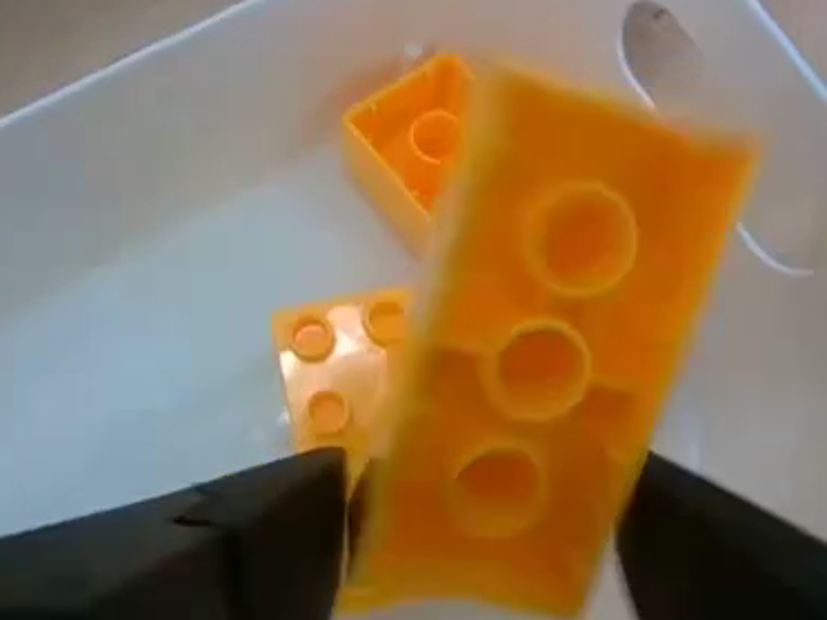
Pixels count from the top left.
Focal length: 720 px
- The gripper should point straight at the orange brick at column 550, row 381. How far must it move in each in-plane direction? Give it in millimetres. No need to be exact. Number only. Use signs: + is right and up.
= [6, 23]
